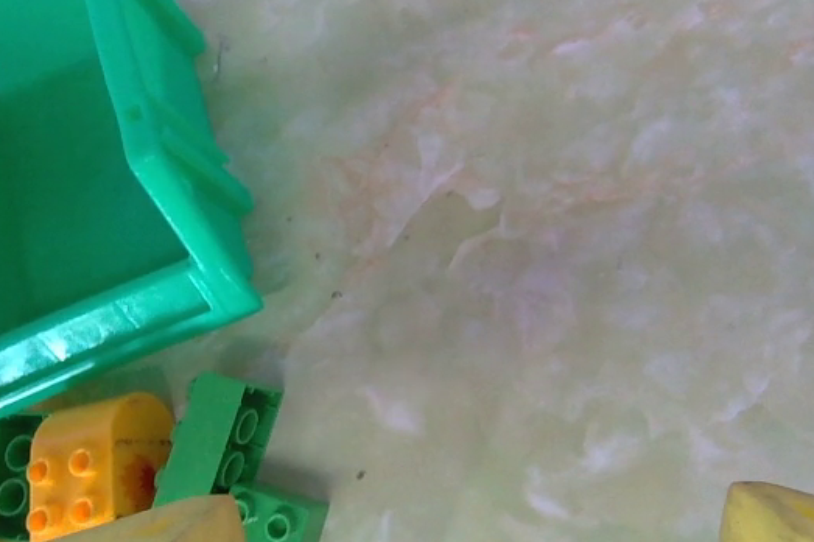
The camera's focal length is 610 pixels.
**Starting your eye at the green lego at x=221, y=435 in the image and moving it to the orange brick at x=97, y=455, does your gaze move right or left?**
left

**If the orange brick at x=97, y=455 were nudged slightly rightward in the image, would it get farther sideways from the green lego at x=221, y=435?**
no

